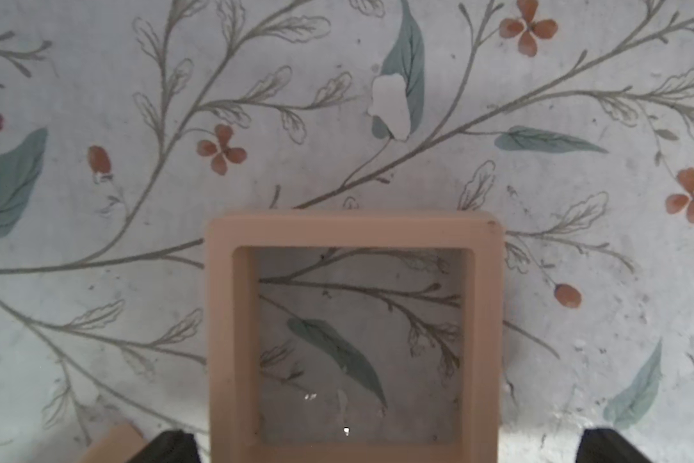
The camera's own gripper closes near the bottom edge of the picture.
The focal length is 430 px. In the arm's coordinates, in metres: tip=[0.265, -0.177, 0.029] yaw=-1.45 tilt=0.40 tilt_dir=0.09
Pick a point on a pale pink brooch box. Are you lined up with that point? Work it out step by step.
Pale pink brooch box: pixel (353, 360)
Where the gripper would land: (399, 400)
Offset right in the picture: about -0.012 m
Offset up in the picture: about 0.011 m
Picture right, in the arm's axes = (cos(yaw), sin(yaw)) = (cos(-1.45), sin(-1.45)) = (0.121, -0.993)
Picture up, in the arm's axes = (-sin(yaw), cos(yaw)) = (0.993, 0.121)
Move = offset right * picture right + offset up * picture up = -0.012 * (0.121, -0.993) + 0.011 * (0.993, 0.121) = (0.009, 0.013) m
Goal = tip + move = (0.265, -0.177) + (0.009, 0.013) = (0.274, -0.164) m
Distance to move = sqrt(0.009^2 + 0.013^2) = 0.016 m
Lined up (within 0.02 m)? 0.016 < 0.02, so yes
